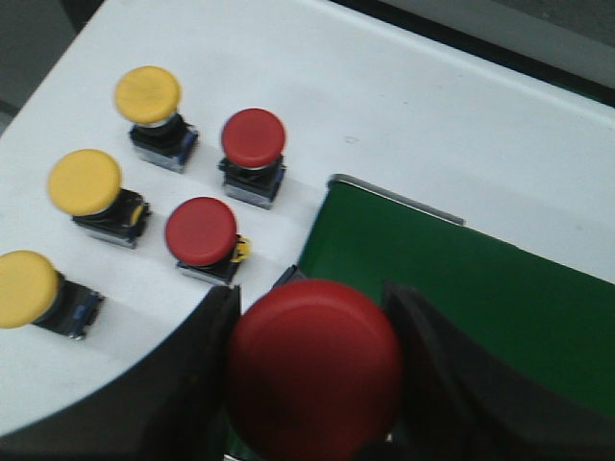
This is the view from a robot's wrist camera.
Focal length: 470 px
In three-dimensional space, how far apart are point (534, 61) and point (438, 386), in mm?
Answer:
382 mm
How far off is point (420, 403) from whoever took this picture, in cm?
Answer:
9.2 cm
